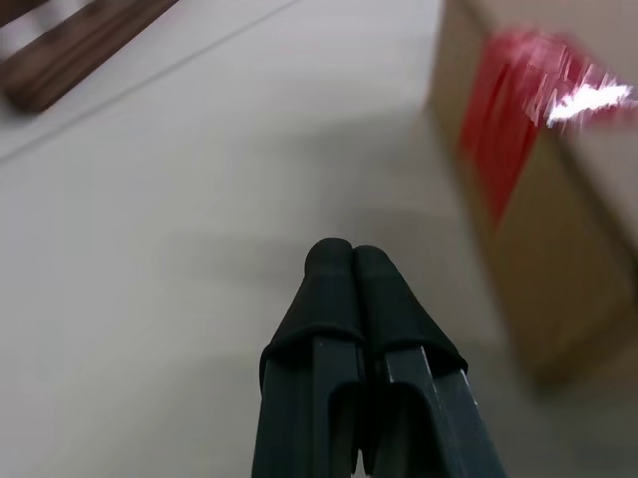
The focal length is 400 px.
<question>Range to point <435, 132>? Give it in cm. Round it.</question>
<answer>19</answer>
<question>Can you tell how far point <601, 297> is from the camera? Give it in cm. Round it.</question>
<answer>9</answer>
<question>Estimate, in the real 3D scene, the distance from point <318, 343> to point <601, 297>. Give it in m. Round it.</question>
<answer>0.07</answer>
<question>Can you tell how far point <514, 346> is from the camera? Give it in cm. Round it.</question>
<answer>12</answer>
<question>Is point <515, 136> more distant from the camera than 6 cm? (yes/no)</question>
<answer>yes</answer>
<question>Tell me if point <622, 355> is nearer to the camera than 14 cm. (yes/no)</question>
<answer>yes</answer>
